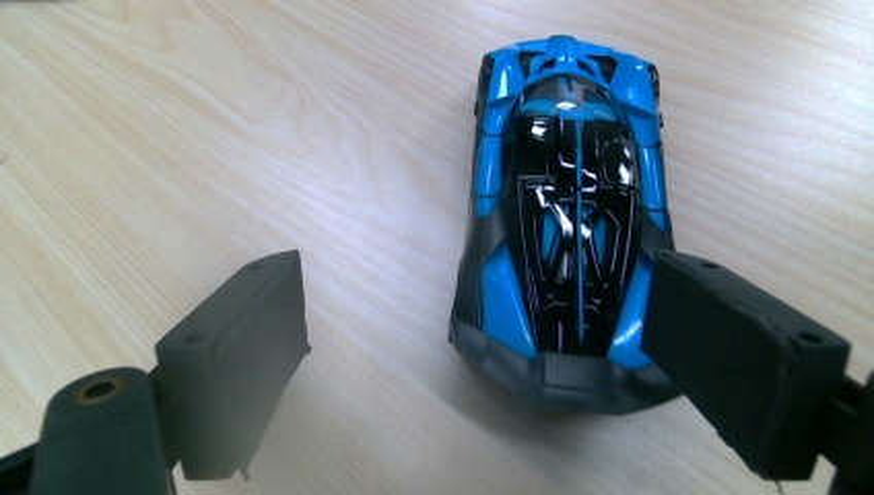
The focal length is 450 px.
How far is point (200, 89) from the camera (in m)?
0.208
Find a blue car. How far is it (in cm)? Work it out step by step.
Pixel: (569, 223)
Edges: (468, 230), (668, 222)
Size in the image = √((668 − 468)² + (230 − 222)²) = 200 px
Physical size ≈ 6.2 cm
Distance from the camera = focal length × physical size / size in the image = 450 × 6.2 / 200 = 13.9 cm
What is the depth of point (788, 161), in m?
0.173
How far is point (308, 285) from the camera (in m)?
0.162
